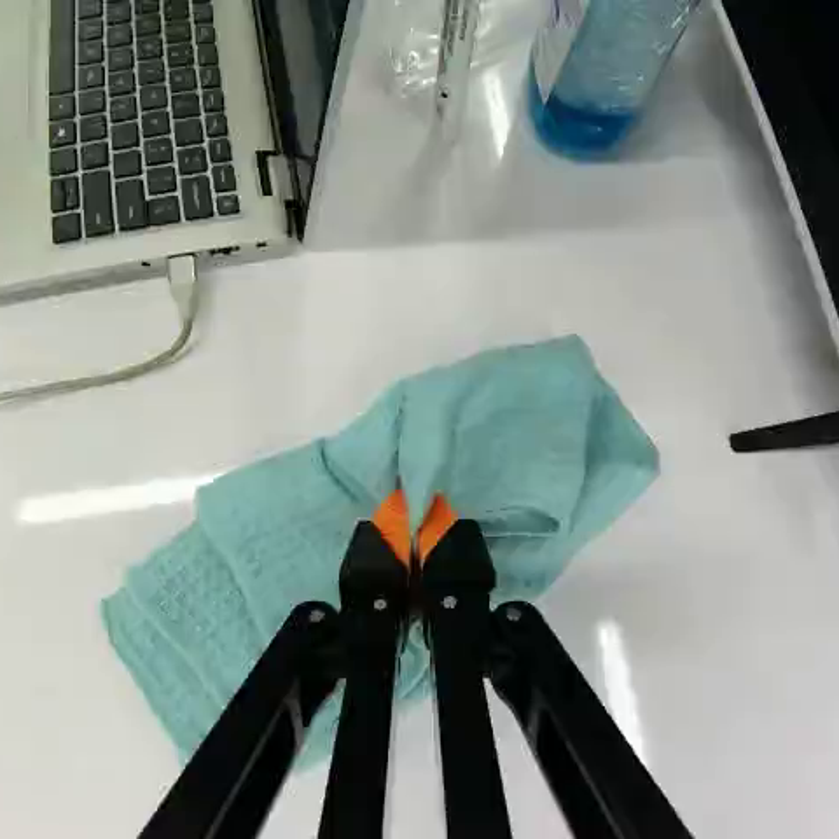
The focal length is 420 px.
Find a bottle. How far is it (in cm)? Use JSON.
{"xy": [602, 51], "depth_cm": 20.5}
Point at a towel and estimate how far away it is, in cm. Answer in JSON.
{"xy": [518, 432], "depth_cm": 20.3}
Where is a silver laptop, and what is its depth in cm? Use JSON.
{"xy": [86, 140], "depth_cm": 23.4}
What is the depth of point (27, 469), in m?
0.216
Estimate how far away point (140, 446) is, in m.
0.220
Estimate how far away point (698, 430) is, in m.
0.234
